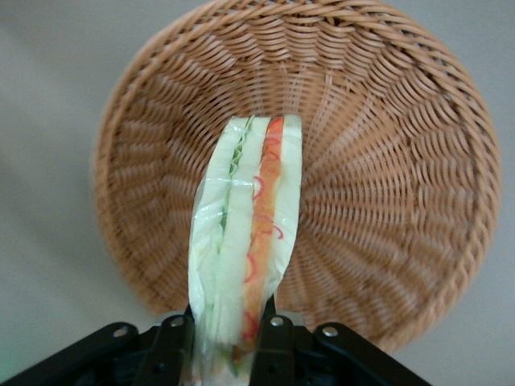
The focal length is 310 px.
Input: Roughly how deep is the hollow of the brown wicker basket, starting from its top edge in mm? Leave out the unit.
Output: 45
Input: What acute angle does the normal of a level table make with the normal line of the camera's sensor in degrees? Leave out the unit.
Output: 19
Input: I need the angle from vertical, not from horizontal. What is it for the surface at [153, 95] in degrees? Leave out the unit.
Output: 27
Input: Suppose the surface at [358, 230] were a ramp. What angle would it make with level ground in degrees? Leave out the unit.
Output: 2
